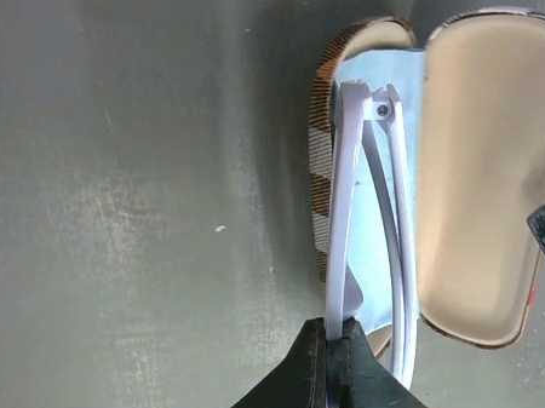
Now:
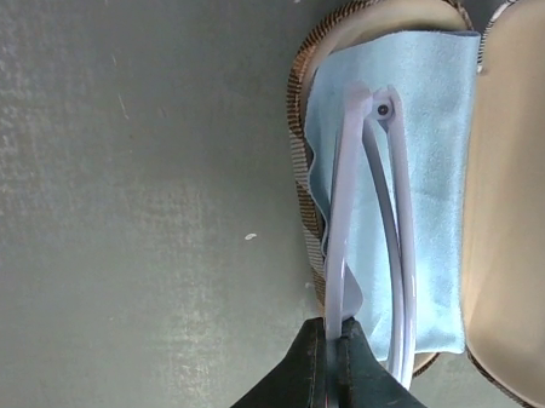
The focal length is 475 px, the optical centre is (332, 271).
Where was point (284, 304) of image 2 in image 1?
[252, 289]
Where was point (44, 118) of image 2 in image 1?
[42, 135]
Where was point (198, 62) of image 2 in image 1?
[170, 82]
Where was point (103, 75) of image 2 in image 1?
[93, 97]
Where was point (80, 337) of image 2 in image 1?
[72, 333]
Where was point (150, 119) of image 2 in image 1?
[132, 131]
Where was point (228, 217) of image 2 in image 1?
[200, 213]
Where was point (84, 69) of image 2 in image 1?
[76, 92]
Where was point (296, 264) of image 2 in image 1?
[260, 251]
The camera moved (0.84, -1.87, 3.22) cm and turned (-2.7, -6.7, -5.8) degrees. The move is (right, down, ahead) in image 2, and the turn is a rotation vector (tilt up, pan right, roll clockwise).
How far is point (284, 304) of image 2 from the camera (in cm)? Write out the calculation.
Match in image 1: (252, 289)
Lens distortion: small
Corrected for the turn = (252, 289) rotated by (2.7, 6.7, 5.8) degrees = (308, 261)
Shift in y = 261 - 304 = -43 px
Pixels from centre = 261 - 271 = -10 px
Depth = (focal length × move down - pixels from centre × move ahead) / shift = (475 × (-1.87) - (-10) × 3.22) / (-43) = (-888.25 - (-32.2)) / (-43) = -856.05 / (-43) = 19.9 cm
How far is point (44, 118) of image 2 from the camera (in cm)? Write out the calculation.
Match in image 1: (42, 135)
Lens distortion: small
Corrected for the turn = (42, 135) rotated by (2.7, 6.7, 5.8) degrees = (125, 95)
Shift in x = 125 - 44 = 81 px
Pixels from centre = 125 - 332 = -207 px
Depth = (focal length × move right - pixels from centre × move ahead) / shift = (475 × 0.84 - (-207) × 3.22) / 81 = (399 - (-666.54)) / 81 = 1065.54 / 81 = 13.2 cm
